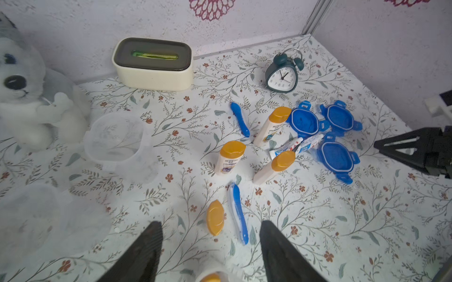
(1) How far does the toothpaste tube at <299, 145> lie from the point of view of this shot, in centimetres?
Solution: 40.3 cm
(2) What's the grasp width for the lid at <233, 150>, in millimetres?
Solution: 36 mm
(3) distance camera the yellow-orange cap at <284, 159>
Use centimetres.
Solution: 26.0 cm
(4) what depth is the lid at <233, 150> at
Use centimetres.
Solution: 26.2 cm
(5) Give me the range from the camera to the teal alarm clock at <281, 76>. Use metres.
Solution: 0.449 m
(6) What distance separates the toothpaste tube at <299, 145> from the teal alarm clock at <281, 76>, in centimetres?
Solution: 18.9 cm
